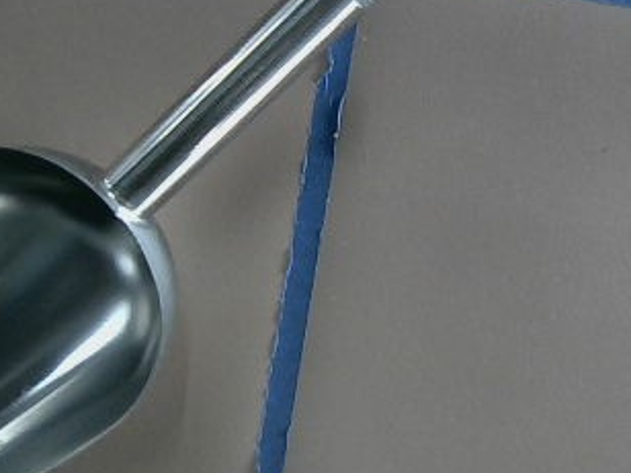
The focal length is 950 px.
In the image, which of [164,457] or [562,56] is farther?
[164,457]

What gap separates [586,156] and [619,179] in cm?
1.4

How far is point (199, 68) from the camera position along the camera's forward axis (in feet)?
1.07

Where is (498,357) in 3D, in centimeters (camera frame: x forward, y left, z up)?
(32.4, -6.4, -4.2)

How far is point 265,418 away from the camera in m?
0.33

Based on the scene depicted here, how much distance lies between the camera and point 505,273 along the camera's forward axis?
32.2cm

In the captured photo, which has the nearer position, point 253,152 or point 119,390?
point 119,390

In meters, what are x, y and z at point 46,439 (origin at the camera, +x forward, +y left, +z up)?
(0.315, 0.087, -0.066)

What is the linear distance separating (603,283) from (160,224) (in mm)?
154

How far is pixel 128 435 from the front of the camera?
33.8 cm

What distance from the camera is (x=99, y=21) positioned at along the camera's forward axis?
12.97 inches

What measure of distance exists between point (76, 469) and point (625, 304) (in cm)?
20.1

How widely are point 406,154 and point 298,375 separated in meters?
0.09

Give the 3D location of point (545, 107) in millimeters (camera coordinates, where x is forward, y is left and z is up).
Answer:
(318, -79, 44)

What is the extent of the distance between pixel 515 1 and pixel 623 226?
0.09m

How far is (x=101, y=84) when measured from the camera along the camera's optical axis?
33.1 centimetres

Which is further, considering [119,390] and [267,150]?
[267,150]

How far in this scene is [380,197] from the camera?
32.5cm

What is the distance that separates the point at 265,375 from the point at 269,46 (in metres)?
0.12

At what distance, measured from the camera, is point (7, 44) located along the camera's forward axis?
0.33 meters

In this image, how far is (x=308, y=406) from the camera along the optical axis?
0.33 meters
